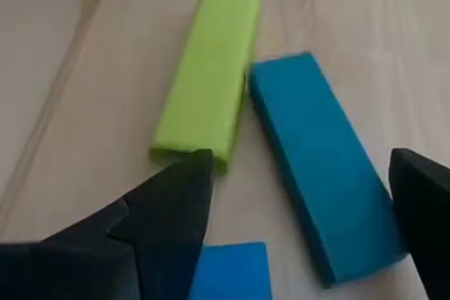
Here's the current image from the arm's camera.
Prompt: To get to the lime-green bar at (x=209, y=78) in this view, which way must the teal bar at (x=322, y=167) slide, left or right?
Response: left

Prompt: Given that the teal bar at (x=322, y=167) won't move, must the blue block at (x=233, y=275) go left or right to reach it?
Response: right

Prompt: Which way, up or down in the image, would the blue block at (x=233, y=275) have to slide to end up at the teal bar at (x=322, y=167)?
Response: up

Prompt: The lime-green bar at (x=209, y=78) stays where it is. Does the blue block at (x=233, y=275) need to move up or down in the image to get there?
Response: up

